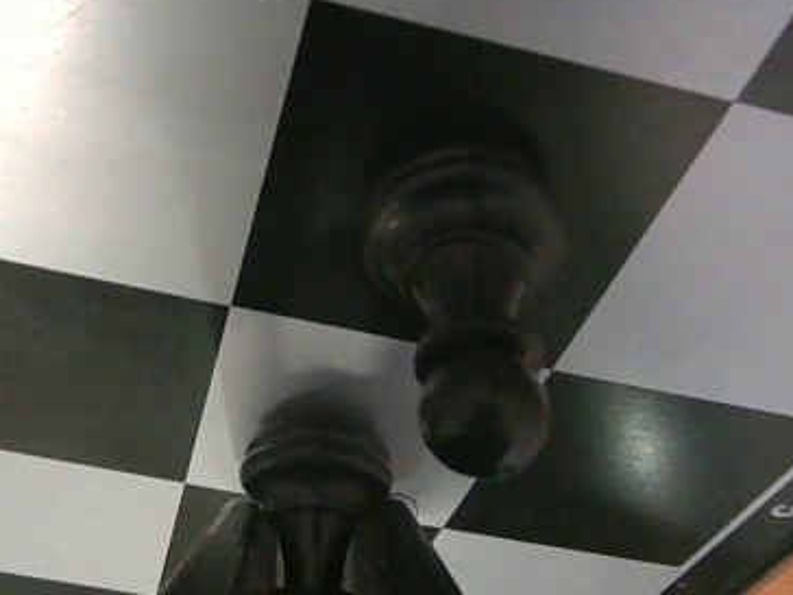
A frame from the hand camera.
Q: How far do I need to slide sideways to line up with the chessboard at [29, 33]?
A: left by 2.1 cm
